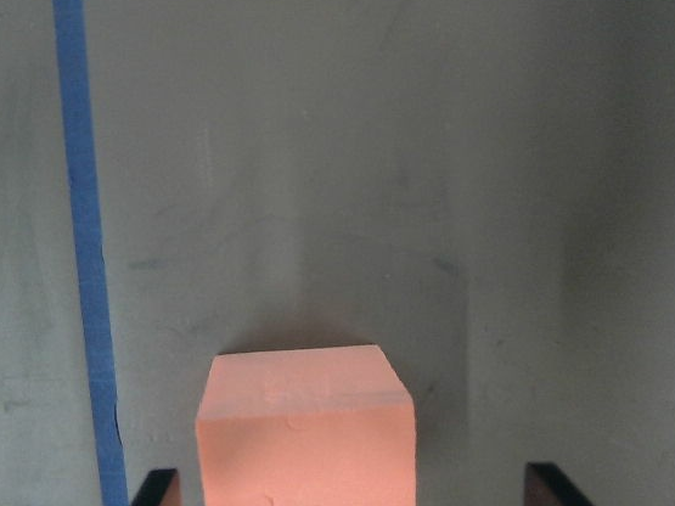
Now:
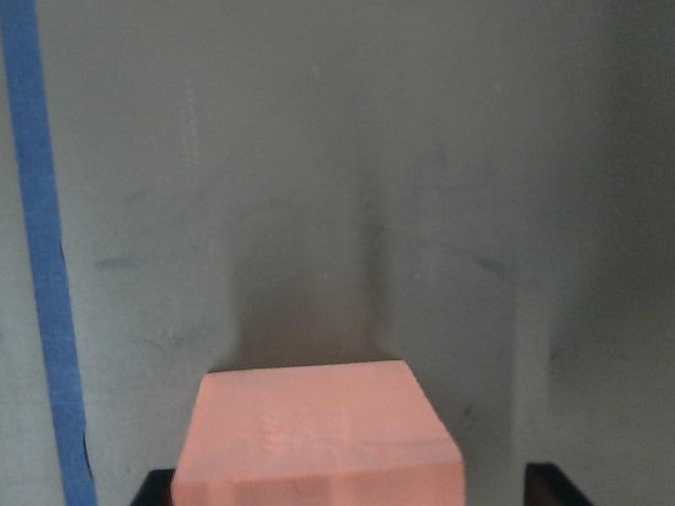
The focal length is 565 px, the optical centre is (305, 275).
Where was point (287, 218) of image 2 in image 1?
[282, 228]
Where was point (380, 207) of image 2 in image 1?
[356, 220]
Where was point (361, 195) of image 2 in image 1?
[341, 210]
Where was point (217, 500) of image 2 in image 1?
[229, 433]
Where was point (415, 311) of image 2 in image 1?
[386, 304]
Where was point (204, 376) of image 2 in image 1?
[215, 357]
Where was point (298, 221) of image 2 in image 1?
[291, 231]
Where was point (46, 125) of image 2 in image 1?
[93, 156]
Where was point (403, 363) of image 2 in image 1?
[376, 346]
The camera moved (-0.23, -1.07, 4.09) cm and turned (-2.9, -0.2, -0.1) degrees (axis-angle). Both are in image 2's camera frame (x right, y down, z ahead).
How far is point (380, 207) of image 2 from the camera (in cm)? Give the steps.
Match in image 1: (356, 220)
Lens distortion: small
Without the rotation = (356, 220) rotated by (2.9, 0.2, 0.1) degrees = (358, 191)
Disparity in x = 358 - 380 = -22 px
Pixels from centre = 358 - 305 = 53 px
Depth = (focal length * move right - pixels from centre * move ahead) / disparity = (565 * (-0.23) - 53 * 4.09) / (-22) = (-129.95 - 216.77) / (-22) = -346.72 / (-22) = 15.8 cm
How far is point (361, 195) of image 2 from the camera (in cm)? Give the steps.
Match in image 1: (341, 210)
Lens distortion: small
Without the rotation = (341, 210) rotated by (2.9, 0.2, 0.1) degrees = (343, 181)
Disparity in x = 343 - 361 = -18 px
Pixels from centre = 343 - 305 = 38 px
Depth = (focal length * move right - pixels from centre * move ahead) / disparity = (565 * (-0.23) - 38 * 4.09) / (-18) = (-129.95 - 155.42) / (-18) = -285.37 / (-18) = 15.9 cm
